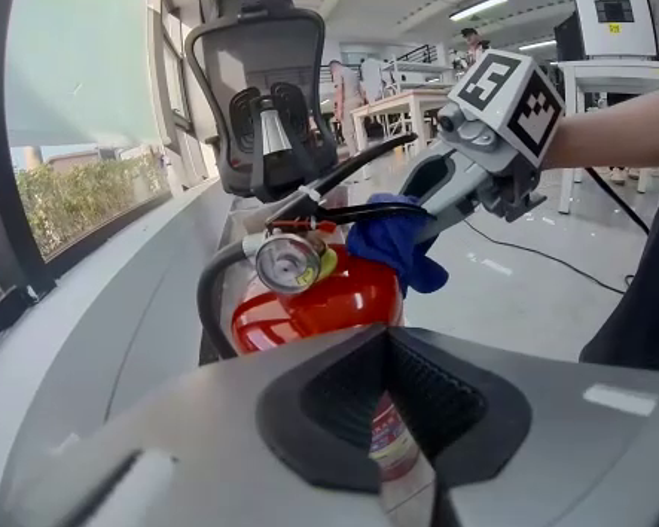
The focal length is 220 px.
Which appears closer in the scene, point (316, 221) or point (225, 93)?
point (316, 221)

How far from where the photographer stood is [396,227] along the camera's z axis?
159mm

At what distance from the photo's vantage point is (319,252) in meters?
0.133

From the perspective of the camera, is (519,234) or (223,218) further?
(223,218)

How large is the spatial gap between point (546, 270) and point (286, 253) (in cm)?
85.1

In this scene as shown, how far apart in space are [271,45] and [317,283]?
917 mm

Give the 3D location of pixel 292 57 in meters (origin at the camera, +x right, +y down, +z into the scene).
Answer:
(-0.181, -0.741, 0.628)

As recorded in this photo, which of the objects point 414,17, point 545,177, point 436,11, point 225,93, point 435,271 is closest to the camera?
point 435,271

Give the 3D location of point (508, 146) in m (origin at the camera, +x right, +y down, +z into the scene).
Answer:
(0.135, -0.086, 0.121)

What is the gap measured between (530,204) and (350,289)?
0.703 ft

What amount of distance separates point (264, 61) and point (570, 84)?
4.293 ft

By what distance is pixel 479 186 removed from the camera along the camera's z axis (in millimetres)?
147

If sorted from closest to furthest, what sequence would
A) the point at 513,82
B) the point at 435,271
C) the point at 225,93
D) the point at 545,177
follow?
the point at 513,82 < the point at 435,271 < the point at 225,93 < the point at 545,177

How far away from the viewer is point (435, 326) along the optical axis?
0.558 m

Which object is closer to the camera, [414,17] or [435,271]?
[435,271]

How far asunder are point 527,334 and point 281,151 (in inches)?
37.50

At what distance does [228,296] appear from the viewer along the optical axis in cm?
95.0

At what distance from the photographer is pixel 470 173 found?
14.8cm

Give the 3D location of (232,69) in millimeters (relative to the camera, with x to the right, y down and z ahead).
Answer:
(-392, -664, 618)

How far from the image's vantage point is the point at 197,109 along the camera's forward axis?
2.183 m

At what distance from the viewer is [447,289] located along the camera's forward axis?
0.650 metres

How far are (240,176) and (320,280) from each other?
804 millimetres

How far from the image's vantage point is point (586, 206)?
2.316ft
